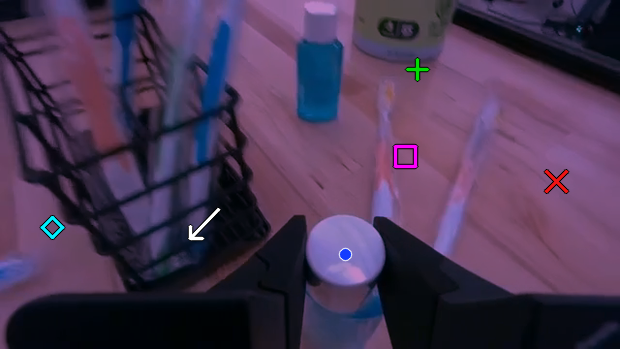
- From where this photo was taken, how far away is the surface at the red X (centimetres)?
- Approx. 23.1 cm
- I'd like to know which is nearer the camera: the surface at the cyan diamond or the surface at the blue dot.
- The surface at the blue dot
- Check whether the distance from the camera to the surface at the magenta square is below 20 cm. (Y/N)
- N
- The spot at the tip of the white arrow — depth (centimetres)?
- Approx. 15.7 cm
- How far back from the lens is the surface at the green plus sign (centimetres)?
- Approx. 33.5 cm
